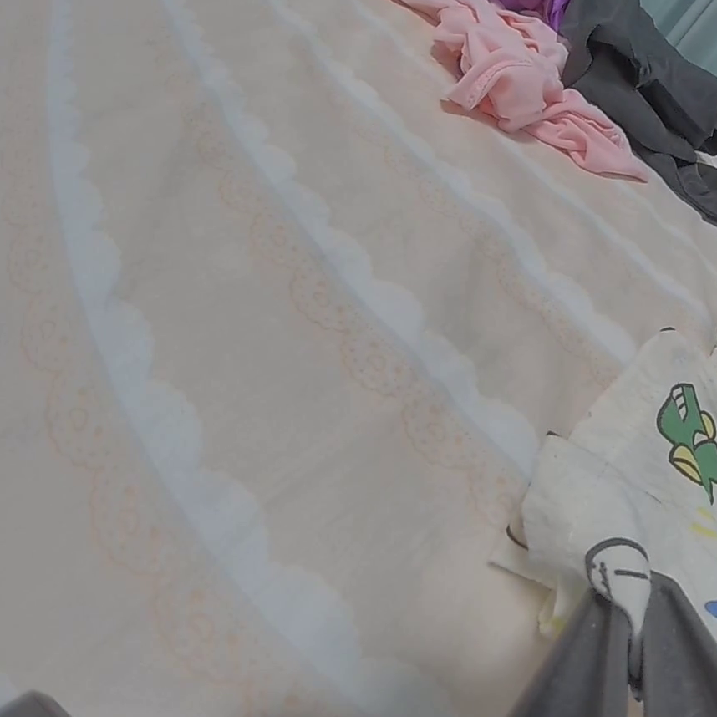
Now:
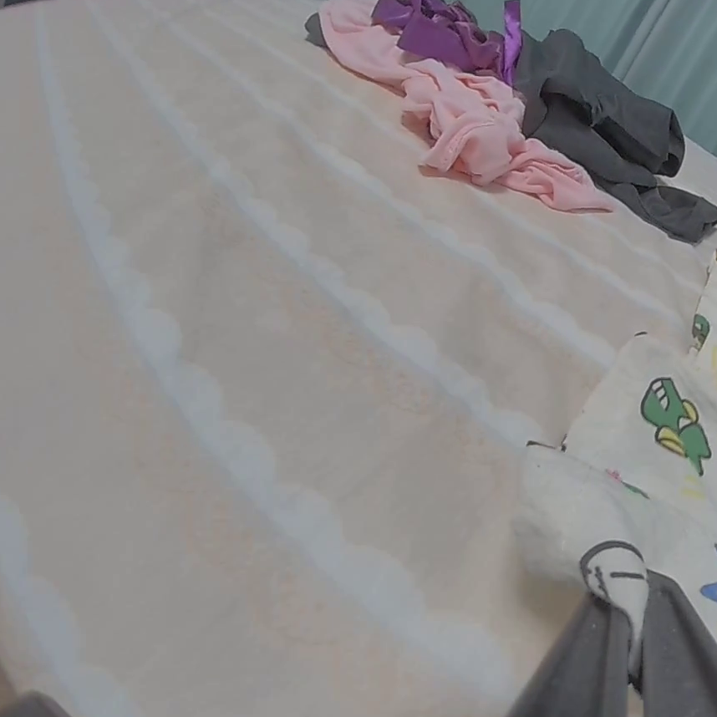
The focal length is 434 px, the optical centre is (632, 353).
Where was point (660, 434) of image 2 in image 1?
[675, 454]
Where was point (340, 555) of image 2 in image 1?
[266, 572]
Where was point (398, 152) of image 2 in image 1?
[420, 83]
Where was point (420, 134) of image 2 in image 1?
[449, 67]
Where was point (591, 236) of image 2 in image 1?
[621, 205]
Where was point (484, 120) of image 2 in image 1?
[521, 60]
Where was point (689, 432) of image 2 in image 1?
[703, 450]
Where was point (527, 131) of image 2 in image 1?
[567, 80]
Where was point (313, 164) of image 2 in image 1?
[321, 83]
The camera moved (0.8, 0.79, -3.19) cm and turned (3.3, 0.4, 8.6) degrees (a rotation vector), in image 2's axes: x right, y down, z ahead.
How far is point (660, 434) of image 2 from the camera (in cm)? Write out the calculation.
In image 1: (675, 454)
Lens distortion: small
With the camera's turn undone = (675, 454) rotated by (-3.3, -0.4, -8.6) degrees = (689, 473)
Shift in y = 473 - 434 = 39 px
Pixels from centre = 473 - 353 = 120 px
Depth = (focal length × move down - pixels from centre × move ahead) / shift = (434 × 0.79 - 120 × (-3.19)) / 39 = (342.86 - (-382.8)) / 39 = 725.66 / 39 = 18.6 cm
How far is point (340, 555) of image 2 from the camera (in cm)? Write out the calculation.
In image 1: (266, 572)
Lens distortion: too large to triangulate
Depth by eye ≈ 9.9 cm
